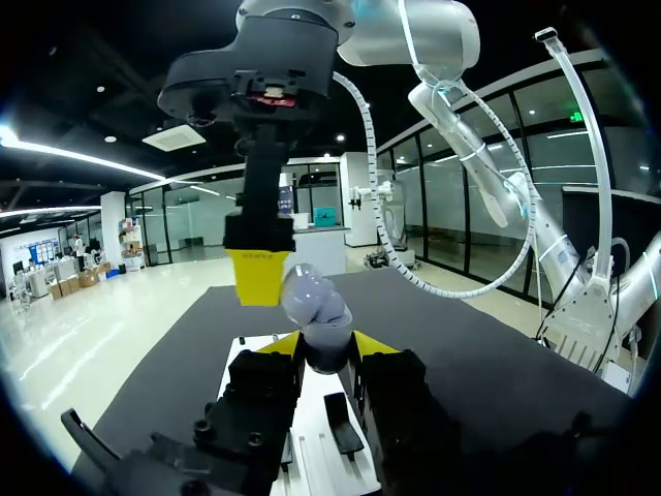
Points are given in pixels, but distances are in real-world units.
Question: Length of the straight line joining the spot at pixel <290, 205> and the spot at pixel <190, 338>? Roughly is fine.
Answer: 3.8 meters.

Question: Is the distance from the camera to the spot at pixel <290, 205> smaller than the distance from the camera to the spot at pixel <392, 102>?
Answer: No.

Question: How much farther from the viewer is the spot at pixel <404, 92> than the spot at pixel <338, 336>? Roughly is fine.
Answer: 2.2 meters.

Question: Quick one: depth of the spot at pixel <425, 190>? Roughly is fine.
Answer: 3.2 meters.

Question: need distance the spot at pixel <425, 190> to the spot at pixel <392, 102>
Roughly is fine.
Answer: 1.5 meters.

Question: what depth is the spot at pixel <190, 338> at
Roughly is fine.
Answer: 0.3 meters.

